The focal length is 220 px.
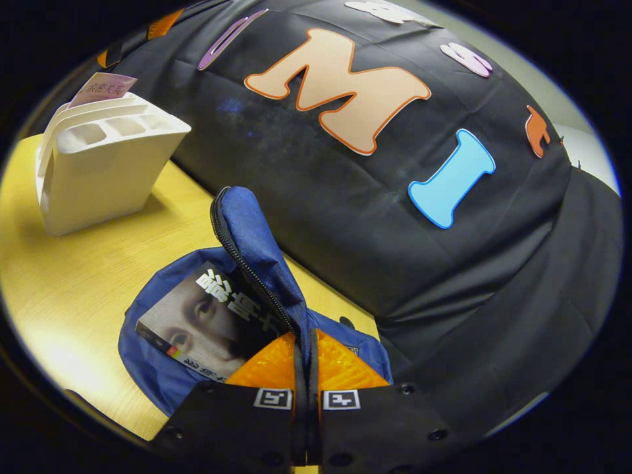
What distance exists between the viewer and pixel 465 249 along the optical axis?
0.50 m

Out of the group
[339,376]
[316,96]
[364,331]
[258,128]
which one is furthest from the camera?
[364,331]

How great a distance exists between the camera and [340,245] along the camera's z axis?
21.29 inches

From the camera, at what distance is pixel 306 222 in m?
0.53

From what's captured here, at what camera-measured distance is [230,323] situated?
16.8 cm

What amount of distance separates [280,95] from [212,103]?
0.20 meters

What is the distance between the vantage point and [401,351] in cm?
68.2

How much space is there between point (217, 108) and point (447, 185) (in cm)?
64.8

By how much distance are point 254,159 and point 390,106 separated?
14.36 inches

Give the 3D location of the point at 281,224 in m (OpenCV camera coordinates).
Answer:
(-0.089, -0.038, 0.539)

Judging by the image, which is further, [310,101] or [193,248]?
[310,101]

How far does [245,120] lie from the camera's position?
438 mm

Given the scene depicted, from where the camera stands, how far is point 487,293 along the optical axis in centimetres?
54.9

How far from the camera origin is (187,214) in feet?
1.26

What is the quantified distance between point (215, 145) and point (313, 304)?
21.02 inches

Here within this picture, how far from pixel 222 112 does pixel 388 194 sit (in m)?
0.50

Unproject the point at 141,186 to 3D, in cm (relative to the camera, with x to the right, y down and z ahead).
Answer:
(-28.7, -9.8, 25.0)

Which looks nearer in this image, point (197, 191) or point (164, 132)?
point (164, 132)

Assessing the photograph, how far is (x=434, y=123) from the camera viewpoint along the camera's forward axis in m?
0.39

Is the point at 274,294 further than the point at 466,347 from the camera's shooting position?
No

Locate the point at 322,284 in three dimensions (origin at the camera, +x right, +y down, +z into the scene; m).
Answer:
(0.018, 0.150, 0.577)

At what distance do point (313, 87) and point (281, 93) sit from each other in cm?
7.8

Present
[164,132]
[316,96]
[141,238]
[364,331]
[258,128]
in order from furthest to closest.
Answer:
[364,331]
[258,128]
[316,96]
[141,238]
[164,132]
